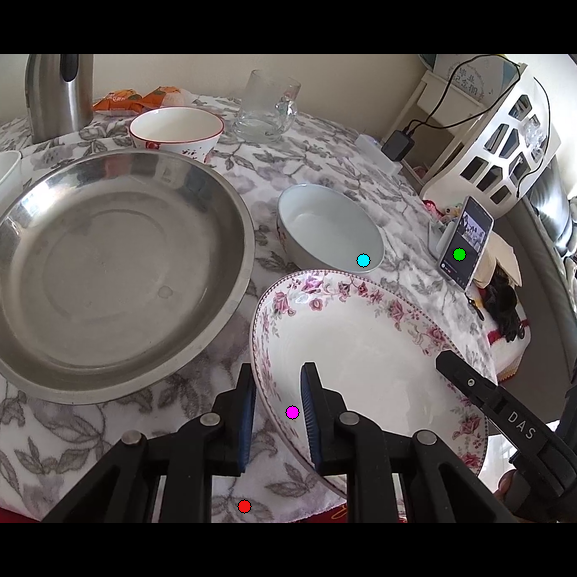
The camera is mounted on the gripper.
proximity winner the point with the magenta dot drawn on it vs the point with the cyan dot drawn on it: the point with the magenta dot drawn on it
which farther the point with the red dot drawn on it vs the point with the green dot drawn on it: the point with the green dot drawn on it
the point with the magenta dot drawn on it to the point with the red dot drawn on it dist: 9.5 cm
